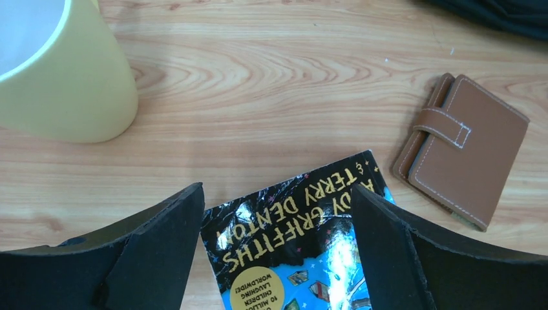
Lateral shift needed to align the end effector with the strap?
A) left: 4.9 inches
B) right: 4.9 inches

B)

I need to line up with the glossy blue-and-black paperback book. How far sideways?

Right: 0.4 inches.

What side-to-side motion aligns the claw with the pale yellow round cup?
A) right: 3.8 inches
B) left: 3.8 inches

B)

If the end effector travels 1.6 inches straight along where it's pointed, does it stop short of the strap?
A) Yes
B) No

A)

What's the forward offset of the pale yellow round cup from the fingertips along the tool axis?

1.0 inches.

